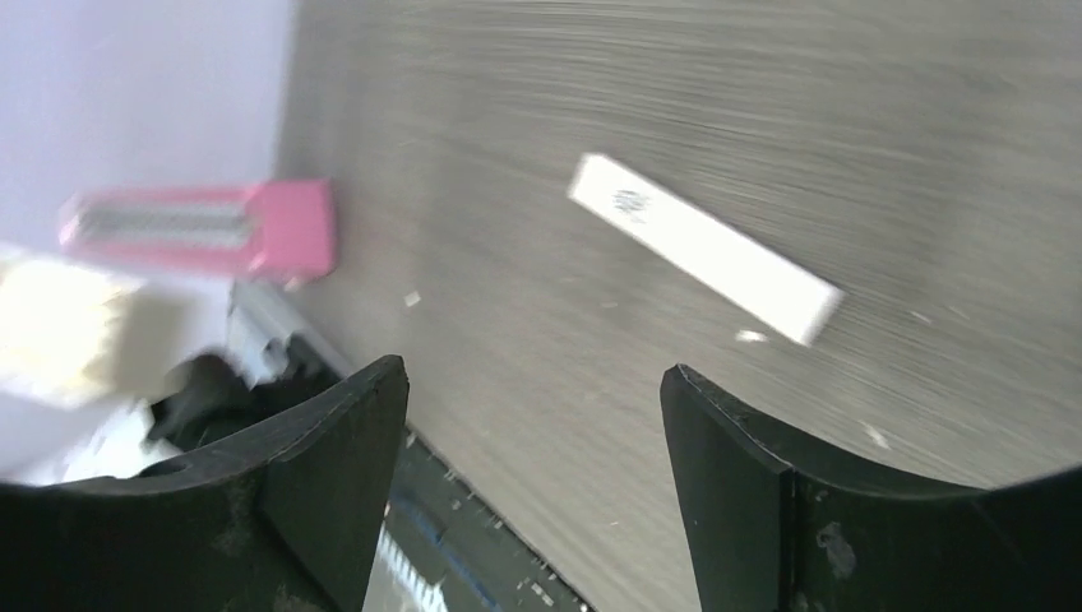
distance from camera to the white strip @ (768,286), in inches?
approximately 9.8 in
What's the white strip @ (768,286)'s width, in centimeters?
approximately 2.9 cm
